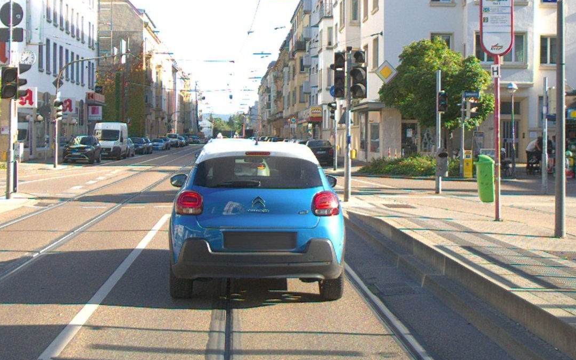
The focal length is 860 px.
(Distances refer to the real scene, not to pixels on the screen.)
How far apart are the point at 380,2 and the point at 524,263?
4041 centimetres

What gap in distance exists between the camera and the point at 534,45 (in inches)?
1849

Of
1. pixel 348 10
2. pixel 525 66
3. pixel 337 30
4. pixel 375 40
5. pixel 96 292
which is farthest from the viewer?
pixel 337 30

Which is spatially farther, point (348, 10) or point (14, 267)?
point (348, 10)

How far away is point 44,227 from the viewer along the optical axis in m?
14.4

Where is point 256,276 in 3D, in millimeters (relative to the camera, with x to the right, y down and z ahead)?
(-282, 829, 7769)

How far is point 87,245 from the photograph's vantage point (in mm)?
12130

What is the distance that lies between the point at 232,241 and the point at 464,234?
4.31 m

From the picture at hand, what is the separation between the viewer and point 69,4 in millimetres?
60846

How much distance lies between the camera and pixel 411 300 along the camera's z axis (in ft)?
27.6

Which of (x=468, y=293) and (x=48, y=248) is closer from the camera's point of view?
(x=468, y=293)

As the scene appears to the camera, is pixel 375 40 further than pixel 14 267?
Yes

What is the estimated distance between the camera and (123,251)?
11314 millimetres

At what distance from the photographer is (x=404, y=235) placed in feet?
37.7

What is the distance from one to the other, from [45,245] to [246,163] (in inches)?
205

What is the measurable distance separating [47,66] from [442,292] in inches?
1955

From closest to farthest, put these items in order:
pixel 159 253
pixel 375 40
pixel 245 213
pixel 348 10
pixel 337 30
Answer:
pixel 245 213
pixel 159 253
pixel 375 40
pixel 348 10
pixel 337 30

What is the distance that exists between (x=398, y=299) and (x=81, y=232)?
22.9ft

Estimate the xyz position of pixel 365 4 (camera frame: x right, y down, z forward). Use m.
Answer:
(4.89, -10.54, 53.77)

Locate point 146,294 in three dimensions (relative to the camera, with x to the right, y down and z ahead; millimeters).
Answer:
(-1381, 1064, 8432)

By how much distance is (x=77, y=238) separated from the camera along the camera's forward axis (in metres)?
12.9

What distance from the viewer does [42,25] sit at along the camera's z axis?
48383 mm

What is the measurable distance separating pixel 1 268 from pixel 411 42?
3914cm
